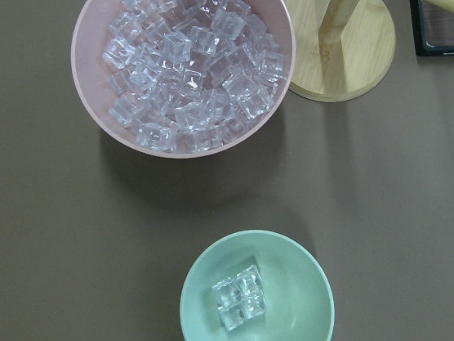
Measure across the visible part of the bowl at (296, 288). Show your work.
True span ≈ 13.3 cm
Edges: (183, 285), (329, 285)
Span in pixels = 329 − 183 = 146 px
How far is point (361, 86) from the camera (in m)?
0.416
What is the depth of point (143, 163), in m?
0.417
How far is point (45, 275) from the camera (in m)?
0.397
